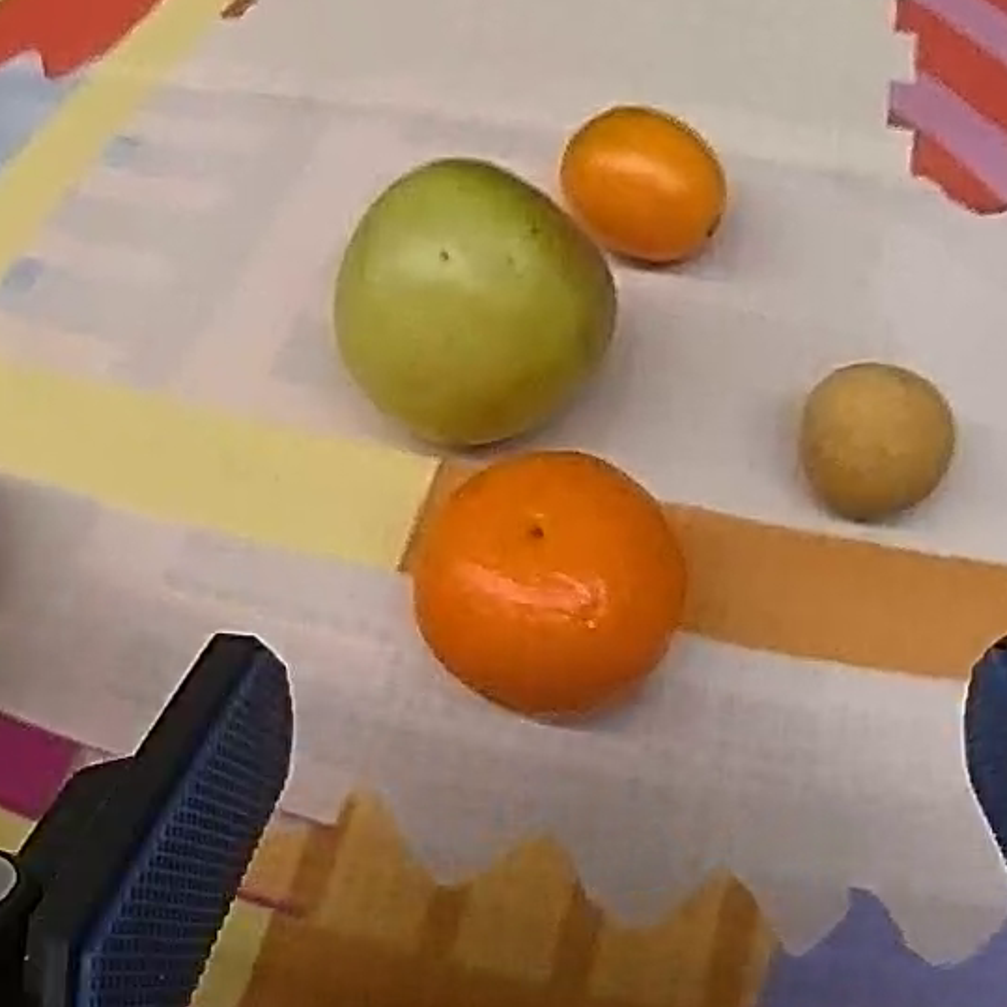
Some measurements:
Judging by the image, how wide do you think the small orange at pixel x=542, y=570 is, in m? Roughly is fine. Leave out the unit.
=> 0.04
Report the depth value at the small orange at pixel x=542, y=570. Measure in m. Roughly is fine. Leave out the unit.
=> 0.16
